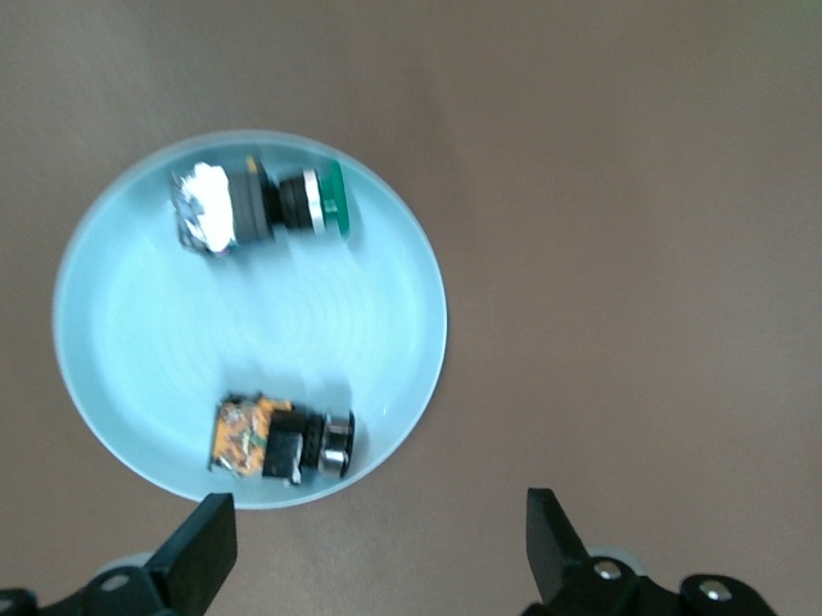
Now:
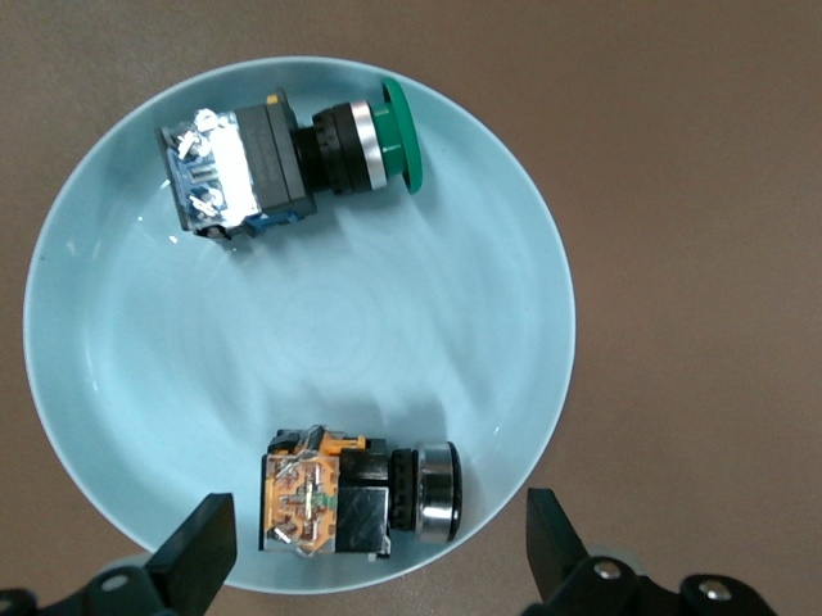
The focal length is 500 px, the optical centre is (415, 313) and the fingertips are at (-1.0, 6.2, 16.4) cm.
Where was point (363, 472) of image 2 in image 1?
[287, 425]
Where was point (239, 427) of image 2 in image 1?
[200, 386]
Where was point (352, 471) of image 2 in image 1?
[279, 424]
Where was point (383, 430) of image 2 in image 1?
[305, 398]
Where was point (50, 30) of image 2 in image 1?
[96, 90]
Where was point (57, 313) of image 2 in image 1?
[79, 294]
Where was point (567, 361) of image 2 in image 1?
[438, 361]
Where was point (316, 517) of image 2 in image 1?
[251, 453]
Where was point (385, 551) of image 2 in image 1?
[296, 480]
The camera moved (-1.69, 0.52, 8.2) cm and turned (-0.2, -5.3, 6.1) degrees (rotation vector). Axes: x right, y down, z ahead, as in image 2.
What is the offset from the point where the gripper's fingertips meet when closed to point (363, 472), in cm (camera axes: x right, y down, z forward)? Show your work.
Match in image 1: (287, 425)
Lens distortion: small
With the camera's turn undone = (287, 425) rotated by (0.2, 5.3, -6.1) degrees = (347, 431)
Parallax in y = 431 − 472 = -41 px
Pixels from centre = 431 − 313 = 118 px
Depth = (focal length × move down − pixels from centre × move ahead) ÷ parallax = (500 × 0.52 − 118 × 8.2) ÷ (-41) = (260 − 967.6) ÷ (-41) = -707.6 ÷ (-41) = 17.3 cm
Right of the camera = (x − centre x) × depth ÷ focal length = (363 − 415) × 17.3 ÷ 500 = -1.8 cm
Down from the camera = (y − centre y) × depth ÷ focal length = (472 − 313) × 17.3 ÷ 500 = 5.5 cm
Offset = (right, down, depth) − fingertips = (-1.8, 5.5, 17.3) − (-1.0, 6.2, 16.4) = (-0.8, -0.7, 0.9) cm
Would closing now pinch that exact spot? maybe
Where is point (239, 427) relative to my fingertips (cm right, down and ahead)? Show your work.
Match in image 1: (200, 386)
Lens distortion: small
With the camera's turn undone = (200, 386) rotated by (0.2, 5.3, -6.1) degrees = (261, 401)
Parallax in y = 401 − 427 = -26 px
Pixels from centre = 401 − 313 = 88 px
Depth = (focal length × move down − pixels from centre × move ahead) ÷ parallax = (500 × 0.52 − 88 × 8.2) ÷ (-26) = (260 − 721.6) ÷ (-26) = -461.6 ÷ (-26) = 17.8 cm
Right of the camera = (x − centre x) × depth ÷ focal length = (239 − 415) × 17.8 ÷ 500 = -6.3 cm
Down from the camera = (y − centre y) × depth ÷ focal length = (427 − 313) × 17.8 ÷ 500 = 4.1 cm
Offset = (right, down, depth) − fingertips = (-6.3, 4.1, 17.8) − (-1.0, 6.2, 16.4) = (-5.3, -2.1, 1.4) cm
Would closing now pinch that exact spot? no
